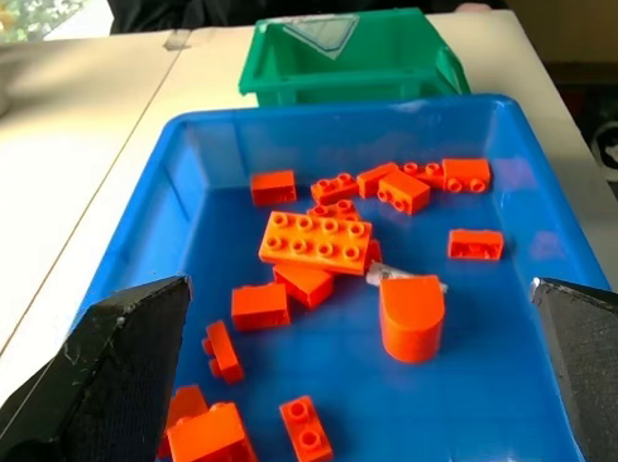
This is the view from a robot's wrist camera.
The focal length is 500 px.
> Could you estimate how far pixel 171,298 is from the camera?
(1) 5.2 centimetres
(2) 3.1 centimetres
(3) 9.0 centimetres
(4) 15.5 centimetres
(3) 9.0 centimetres
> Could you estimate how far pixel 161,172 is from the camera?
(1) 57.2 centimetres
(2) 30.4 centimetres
(2) 30.4 centimetres
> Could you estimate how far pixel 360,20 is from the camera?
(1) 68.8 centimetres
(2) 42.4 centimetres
(2) 42.4 centimetres
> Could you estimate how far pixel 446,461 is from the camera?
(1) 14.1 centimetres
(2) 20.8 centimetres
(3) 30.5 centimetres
(2) 20.8 centimetres
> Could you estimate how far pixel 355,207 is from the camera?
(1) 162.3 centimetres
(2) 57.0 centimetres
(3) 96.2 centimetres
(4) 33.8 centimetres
(4) 33.8 centimetres
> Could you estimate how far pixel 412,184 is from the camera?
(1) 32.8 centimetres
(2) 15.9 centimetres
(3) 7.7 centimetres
(1) 32.8 centimetres
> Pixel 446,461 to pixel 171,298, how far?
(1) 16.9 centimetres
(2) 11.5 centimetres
(1) 16.9 centimetres
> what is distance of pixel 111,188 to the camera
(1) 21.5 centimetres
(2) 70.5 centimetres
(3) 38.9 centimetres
(3) 38.9 centimetres
